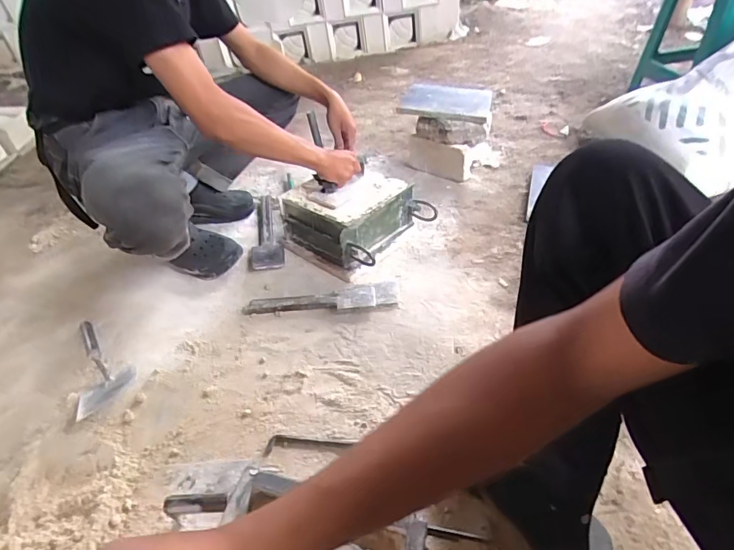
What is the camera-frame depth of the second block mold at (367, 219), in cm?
107.4
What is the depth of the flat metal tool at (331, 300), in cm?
94.3
